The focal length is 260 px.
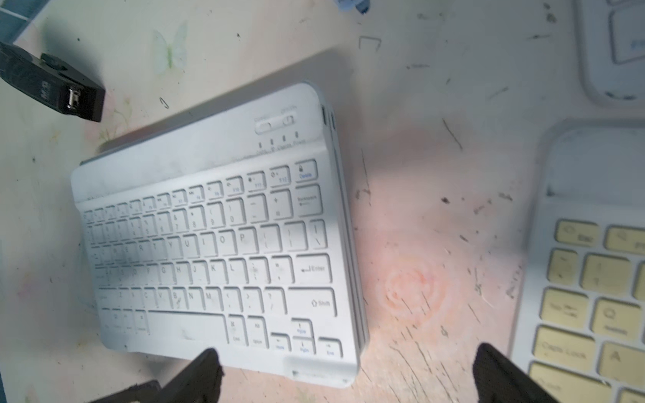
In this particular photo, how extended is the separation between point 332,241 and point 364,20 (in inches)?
4.47

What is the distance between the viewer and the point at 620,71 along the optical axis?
0.315ft

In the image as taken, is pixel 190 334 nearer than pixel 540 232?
No

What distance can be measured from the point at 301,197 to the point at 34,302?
45.2 centimetres

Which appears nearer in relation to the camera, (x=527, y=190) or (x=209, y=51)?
(x=527, y=190)

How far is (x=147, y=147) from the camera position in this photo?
7.69 inches

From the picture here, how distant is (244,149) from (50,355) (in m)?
0.429

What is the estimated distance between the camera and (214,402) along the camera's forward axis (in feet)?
0.301

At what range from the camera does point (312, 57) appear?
0.158 m

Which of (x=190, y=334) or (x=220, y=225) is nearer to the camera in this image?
(x=220, y=225)

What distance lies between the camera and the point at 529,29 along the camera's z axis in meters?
0.109

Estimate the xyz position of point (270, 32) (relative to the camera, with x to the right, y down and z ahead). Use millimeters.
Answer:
(-33, -101, 171)

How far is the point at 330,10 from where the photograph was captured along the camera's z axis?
0.497 feet

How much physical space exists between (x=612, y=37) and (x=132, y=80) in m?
0.314

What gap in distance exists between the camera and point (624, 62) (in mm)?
95

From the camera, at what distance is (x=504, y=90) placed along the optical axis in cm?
11.4

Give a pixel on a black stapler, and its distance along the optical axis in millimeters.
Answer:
(47, 84), 234 millimeters

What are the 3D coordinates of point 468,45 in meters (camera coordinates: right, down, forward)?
(0.070, -0.069, 0.120)
